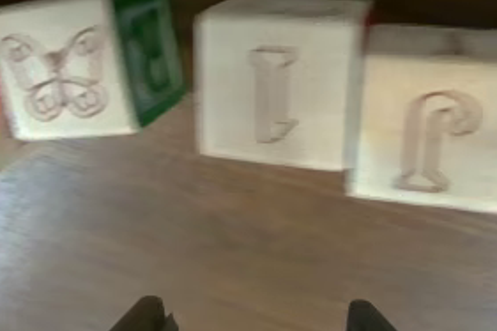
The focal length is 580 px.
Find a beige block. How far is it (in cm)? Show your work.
Pixel: (278, 41)
Edge pixels: (196, 73), (357, 86)
Span in pixels = √((357 - 196)² + (86 - 73)²) = 162 px
Actual span ≈ 3.2 cm
Distance from the camera = focal length × actual span / span in pixels = 580 × 3.2 / 162 = 11.5 cm
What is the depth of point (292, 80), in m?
0.109
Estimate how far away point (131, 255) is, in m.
0.171
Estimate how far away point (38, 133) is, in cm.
12.8
